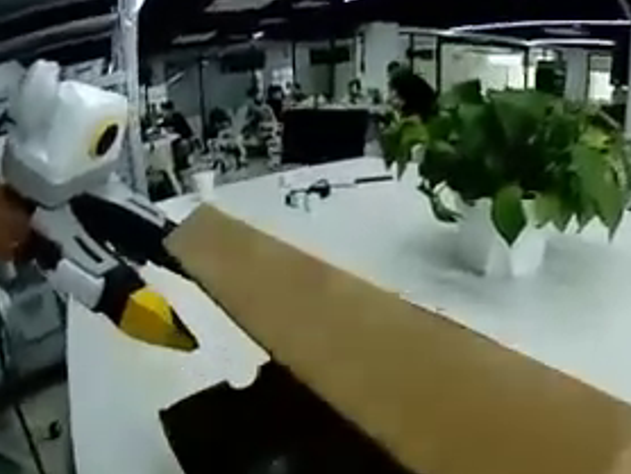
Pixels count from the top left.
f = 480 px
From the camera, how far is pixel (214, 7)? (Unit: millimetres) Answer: 6042 mm
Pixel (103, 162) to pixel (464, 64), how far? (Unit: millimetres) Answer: 6389 mm
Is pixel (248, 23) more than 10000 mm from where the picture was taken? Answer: nope
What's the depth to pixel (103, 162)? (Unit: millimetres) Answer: 295 mm
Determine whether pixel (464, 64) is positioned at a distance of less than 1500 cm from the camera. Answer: yep
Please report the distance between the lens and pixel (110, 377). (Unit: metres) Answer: 0.562 m
